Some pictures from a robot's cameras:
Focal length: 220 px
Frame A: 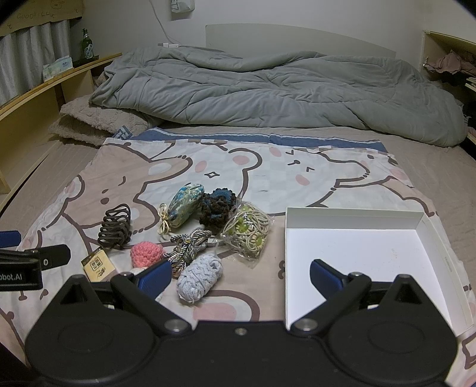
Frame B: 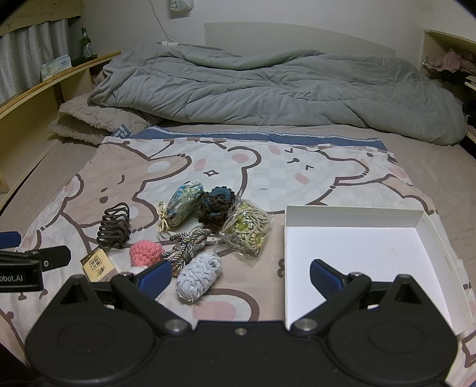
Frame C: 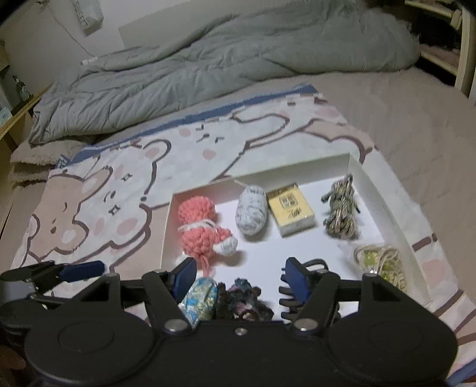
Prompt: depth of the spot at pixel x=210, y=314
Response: 208 mm

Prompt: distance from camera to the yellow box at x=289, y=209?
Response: 319 mm

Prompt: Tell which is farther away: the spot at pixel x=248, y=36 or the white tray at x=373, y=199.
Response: the spot at pixel x=248, y=36

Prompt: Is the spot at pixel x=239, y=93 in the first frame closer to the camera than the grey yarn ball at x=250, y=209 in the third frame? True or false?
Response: false

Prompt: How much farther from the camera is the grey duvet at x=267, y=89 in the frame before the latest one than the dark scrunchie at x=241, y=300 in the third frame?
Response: 567 mm

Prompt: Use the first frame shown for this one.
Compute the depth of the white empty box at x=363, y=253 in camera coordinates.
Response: 356 mm

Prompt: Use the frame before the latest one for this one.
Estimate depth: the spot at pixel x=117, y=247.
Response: 378 mm

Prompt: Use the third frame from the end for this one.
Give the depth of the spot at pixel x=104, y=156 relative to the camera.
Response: 589 mm

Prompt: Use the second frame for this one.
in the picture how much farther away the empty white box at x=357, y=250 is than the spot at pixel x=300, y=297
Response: 54 mm

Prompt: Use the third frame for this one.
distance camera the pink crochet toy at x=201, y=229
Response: 301 mm

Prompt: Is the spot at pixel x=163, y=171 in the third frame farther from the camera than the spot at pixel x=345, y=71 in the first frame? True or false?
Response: false

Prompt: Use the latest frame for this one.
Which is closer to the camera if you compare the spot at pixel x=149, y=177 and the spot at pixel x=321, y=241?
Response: the spot at pixel x=321, y=241

